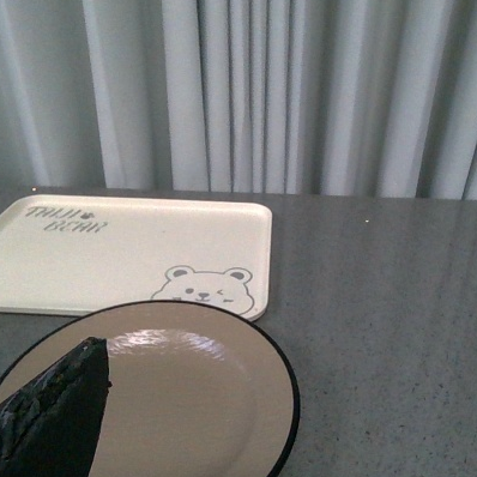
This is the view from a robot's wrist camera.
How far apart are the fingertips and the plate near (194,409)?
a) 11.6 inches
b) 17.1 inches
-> a)
